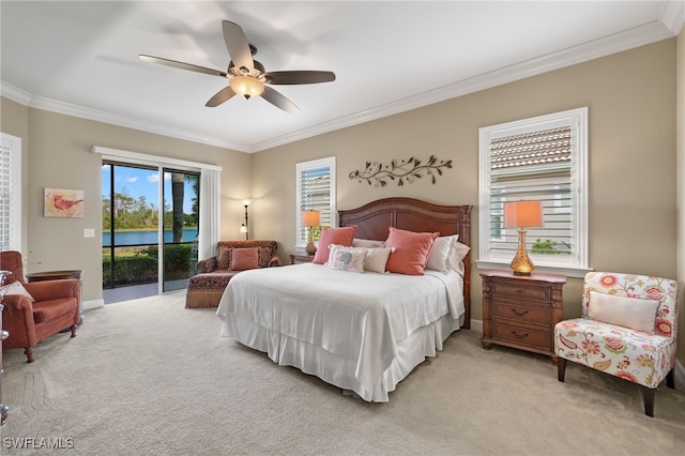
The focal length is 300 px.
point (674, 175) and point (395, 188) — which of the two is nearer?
point (674, 175)

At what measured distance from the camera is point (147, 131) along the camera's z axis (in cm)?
498

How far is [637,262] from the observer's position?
2654 millimetres

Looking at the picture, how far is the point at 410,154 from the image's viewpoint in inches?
161

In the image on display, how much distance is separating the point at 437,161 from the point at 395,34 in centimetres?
164

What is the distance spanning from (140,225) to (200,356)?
4.64 meters

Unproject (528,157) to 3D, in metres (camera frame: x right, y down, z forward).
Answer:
(1.98, -0.75, 3.21)

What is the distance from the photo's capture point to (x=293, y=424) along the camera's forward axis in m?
1.90

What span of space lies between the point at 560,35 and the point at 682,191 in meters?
1.61

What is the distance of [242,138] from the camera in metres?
5.85

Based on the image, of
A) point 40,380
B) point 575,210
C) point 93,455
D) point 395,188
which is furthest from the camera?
point 395,188

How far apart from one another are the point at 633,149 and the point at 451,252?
1812 mm

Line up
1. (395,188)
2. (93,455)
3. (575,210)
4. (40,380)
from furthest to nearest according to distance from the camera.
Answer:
(395,188) > (575,210) > (40,380) > (93,455)

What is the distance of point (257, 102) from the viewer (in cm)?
410

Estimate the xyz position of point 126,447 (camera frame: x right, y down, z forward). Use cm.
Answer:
(-121, 123, 169)

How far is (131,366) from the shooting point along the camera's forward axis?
266 cm

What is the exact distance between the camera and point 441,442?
173 cm

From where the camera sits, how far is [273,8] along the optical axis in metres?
2.30

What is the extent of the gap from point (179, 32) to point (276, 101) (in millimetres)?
969

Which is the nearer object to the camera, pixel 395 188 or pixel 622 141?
pixel 622 141

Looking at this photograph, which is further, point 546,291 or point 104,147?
point 104,147

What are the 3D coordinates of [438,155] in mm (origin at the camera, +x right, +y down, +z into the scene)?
(1218, -919, 3828)

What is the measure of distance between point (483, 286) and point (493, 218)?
0.89 meters
